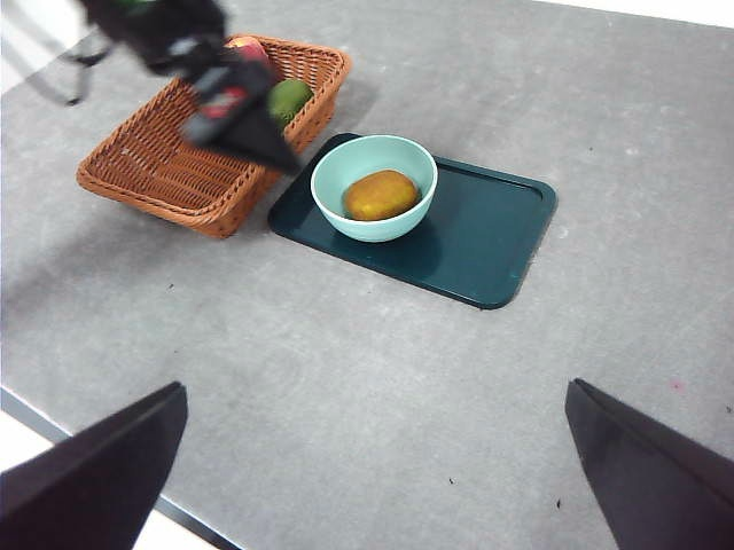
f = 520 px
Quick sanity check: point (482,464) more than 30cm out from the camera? Yes.
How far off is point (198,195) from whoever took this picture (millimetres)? Point (198,195) sits about 566mm away.
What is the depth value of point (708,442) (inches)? About 14.6in from the camera.
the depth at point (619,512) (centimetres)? I'd estimate 10.0cm.
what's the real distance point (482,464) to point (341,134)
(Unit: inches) Straight line: 16.0in.
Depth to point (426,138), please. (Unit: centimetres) 60.1cm, roughly.
